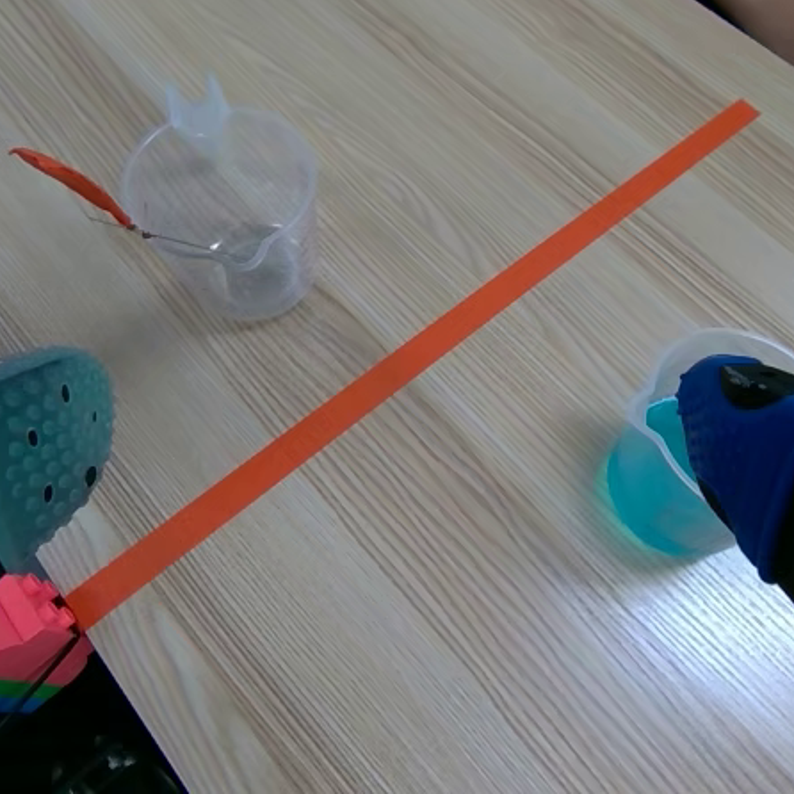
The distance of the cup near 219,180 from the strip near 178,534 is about twenty centimetres.
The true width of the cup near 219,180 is ten centimetres.
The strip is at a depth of thirty-five centimetres.
